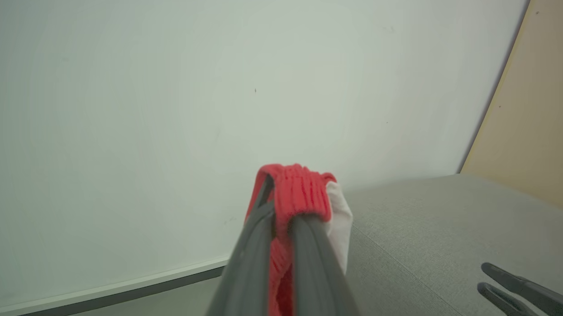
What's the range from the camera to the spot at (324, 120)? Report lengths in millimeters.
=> Roughly 694 mm from the viewpoint.
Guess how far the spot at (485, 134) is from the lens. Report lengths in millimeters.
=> Estimated at 1042 mm.
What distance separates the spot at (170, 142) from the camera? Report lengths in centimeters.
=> 50.1 cm.
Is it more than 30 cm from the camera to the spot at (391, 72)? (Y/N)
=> Y
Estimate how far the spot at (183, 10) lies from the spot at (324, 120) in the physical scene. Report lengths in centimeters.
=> That's roughly 45.6 cm.
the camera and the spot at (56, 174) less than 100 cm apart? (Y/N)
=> Y
